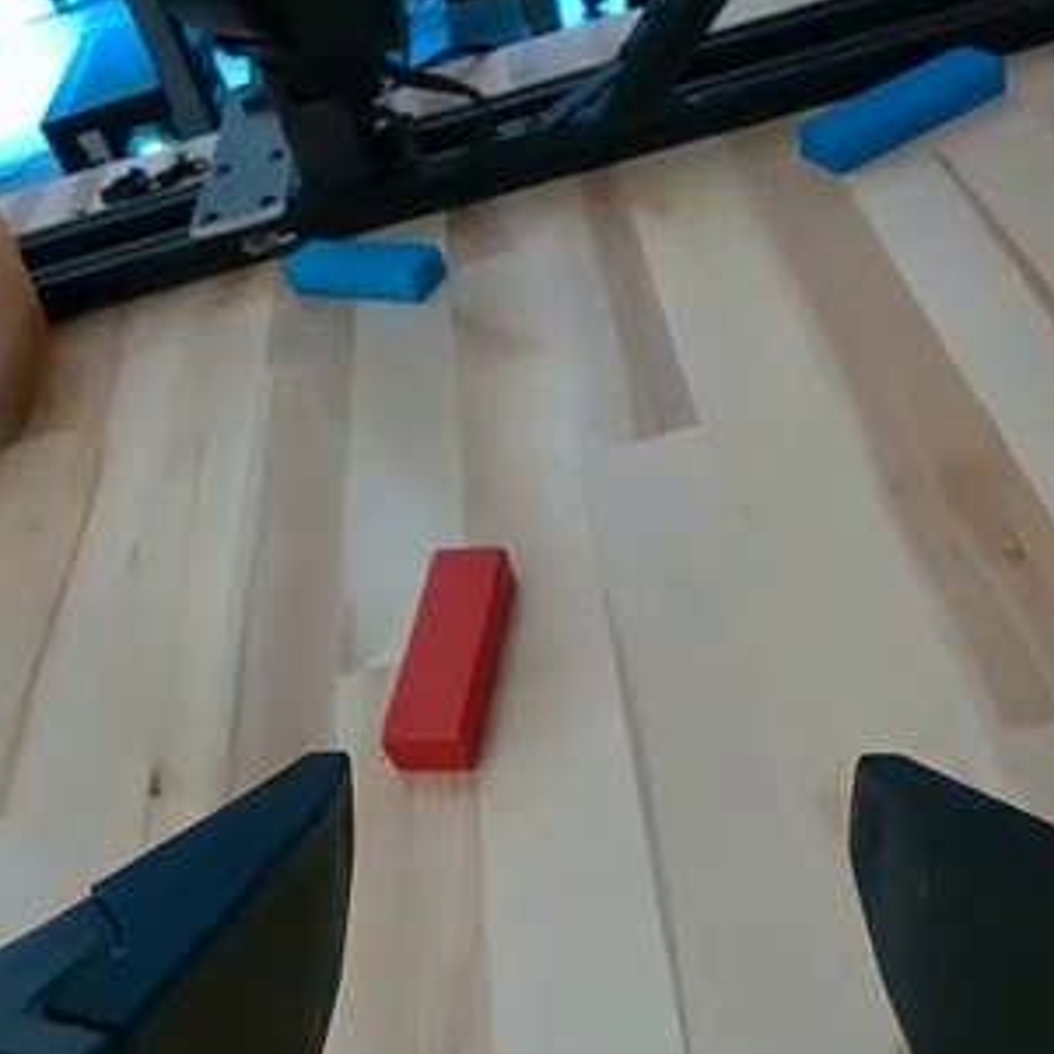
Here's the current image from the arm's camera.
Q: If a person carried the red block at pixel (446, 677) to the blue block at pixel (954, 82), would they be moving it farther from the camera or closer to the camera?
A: farther
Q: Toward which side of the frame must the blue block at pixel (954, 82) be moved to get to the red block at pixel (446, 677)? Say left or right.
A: left
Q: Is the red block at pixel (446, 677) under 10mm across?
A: No
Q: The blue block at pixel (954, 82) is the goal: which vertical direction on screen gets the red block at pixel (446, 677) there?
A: up
